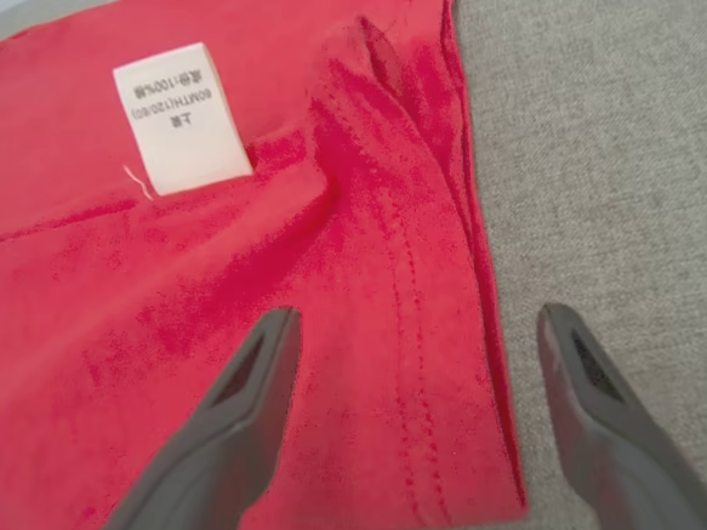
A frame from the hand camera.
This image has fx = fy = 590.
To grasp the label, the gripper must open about 2.7 cm.
